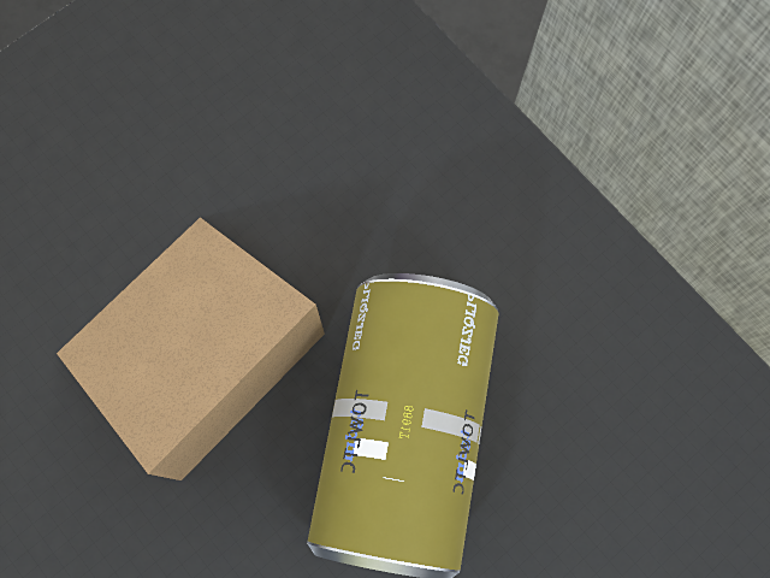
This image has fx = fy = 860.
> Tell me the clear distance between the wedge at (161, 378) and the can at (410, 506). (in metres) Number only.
0.014
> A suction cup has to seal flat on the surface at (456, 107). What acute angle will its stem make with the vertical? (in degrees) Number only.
0
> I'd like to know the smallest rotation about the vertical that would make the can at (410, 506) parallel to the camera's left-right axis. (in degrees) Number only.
80
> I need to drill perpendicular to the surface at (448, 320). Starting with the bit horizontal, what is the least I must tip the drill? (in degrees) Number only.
73
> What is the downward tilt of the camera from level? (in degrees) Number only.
75
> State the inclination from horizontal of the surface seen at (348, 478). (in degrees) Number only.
37
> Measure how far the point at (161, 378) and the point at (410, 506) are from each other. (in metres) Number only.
0.124
